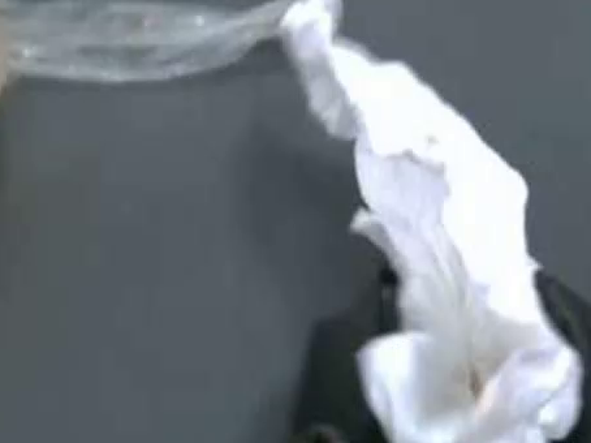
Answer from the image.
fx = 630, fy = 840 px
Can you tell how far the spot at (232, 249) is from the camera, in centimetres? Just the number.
14.6
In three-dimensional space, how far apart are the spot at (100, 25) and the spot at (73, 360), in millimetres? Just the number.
89
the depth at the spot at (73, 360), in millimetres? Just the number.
129
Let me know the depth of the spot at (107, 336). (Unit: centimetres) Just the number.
13.2
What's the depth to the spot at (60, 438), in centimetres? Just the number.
12.0
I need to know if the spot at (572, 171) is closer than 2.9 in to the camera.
no
